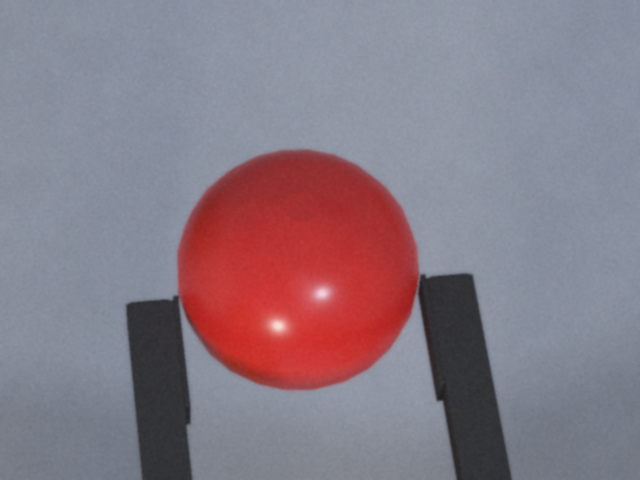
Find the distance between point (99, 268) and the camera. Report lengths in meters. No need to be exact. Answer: 1.6
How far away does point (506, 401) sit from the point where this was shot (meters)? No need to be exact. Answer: 1.6
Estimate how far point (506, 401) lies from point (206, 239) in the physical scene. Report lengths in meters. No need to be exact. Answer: 0.9
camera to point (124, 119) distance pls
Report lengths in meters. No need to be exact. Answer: 1.6
